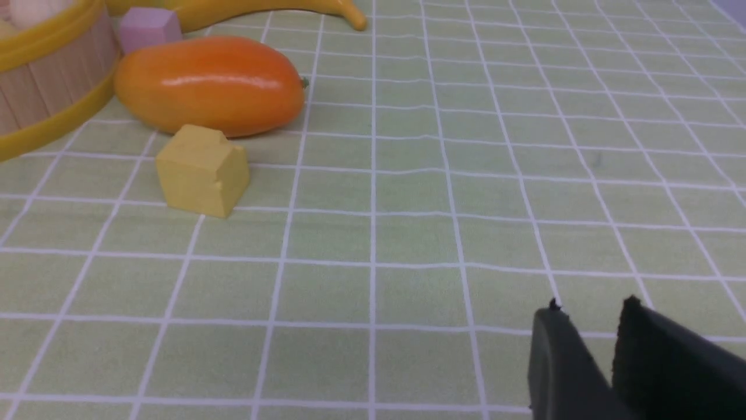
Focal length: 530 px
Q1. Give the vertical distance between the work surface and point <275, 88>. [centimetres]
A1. 3.8

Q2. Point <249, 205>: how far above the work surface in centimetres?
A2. 0.0

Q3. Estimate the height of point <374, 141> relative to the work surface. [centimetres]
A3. 0.0

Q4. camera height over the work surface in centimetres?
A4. 21.0

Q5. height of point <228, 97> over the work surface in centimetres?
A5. 3.5

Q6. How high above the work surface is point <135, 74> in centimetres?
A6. 4.1

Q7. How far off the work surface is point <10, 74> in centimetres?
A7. 5.0

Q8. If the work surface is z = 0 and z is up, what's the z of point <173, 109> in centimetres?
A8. 2.7

